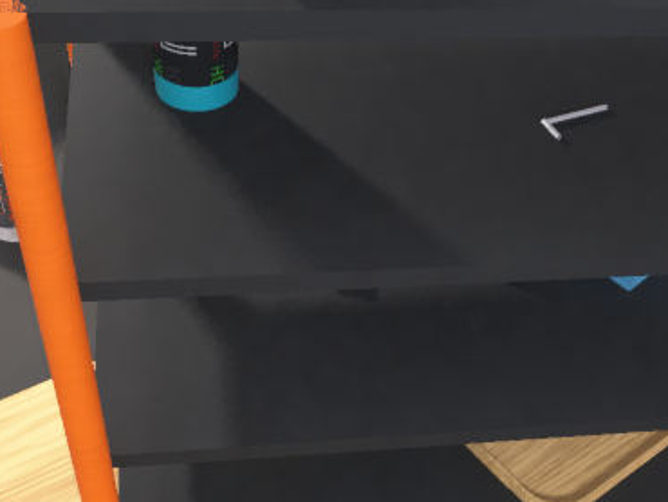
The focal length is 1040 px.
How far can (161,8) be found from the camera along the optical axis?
0.374 m

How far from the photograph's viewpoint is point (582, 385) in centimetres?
60.6

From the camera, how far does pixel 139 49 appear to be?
58.9 centimetres

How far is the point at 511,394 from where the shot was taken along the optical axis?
598 millimetres

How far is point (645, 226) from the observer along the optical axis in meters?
0.508

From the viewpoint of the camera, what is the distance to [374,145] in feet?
1.774

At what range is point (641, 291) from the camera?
66.5cm
